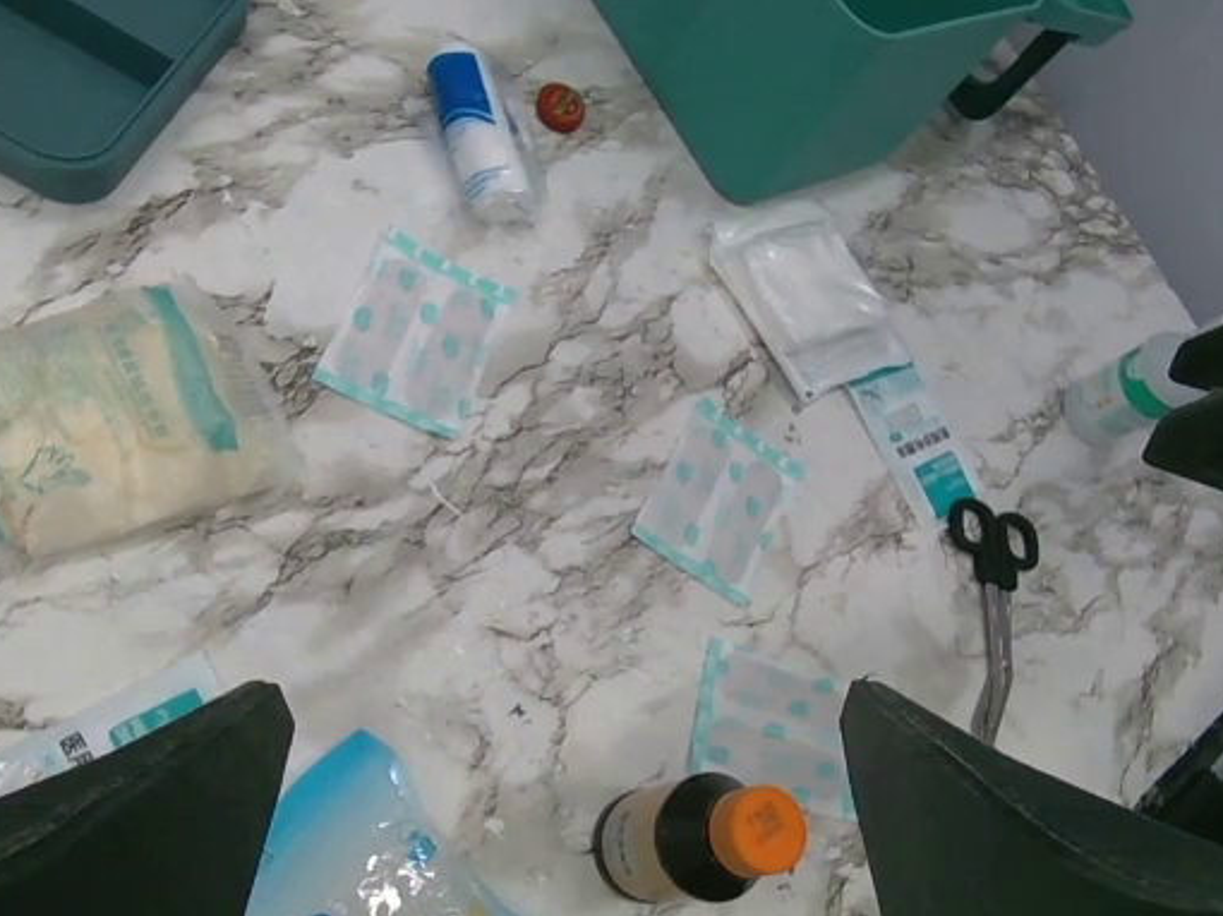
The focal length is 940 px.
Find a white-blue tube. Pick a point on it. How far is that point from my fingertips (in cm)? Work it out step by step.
Where the fingertips would meet: pixel (565, 704), depth ~ 14.9 cm
White-blue tube: pixel (478, 125), depth ~ 43.7 cm
Ahead = object depth - fingertip depth = 43.7 - 14.9 = 28.8 cm
Right of the fingertips ~ -5.4 cm
Down from the fingertips ~ -23.4 cm
Distance = sqrt(ahead**2 + right**2 + down**2) = sqrt(28.8**2 + (-5.4)**2 + (-23.4)**2) = 37.5 cm
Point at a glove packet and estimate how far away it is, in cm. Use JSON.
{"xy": [85, 430], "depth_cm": 33.5}
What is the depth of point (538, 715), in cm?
38.9
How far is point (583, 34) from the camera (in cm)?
52.0
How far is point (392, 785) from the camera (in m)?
0.34
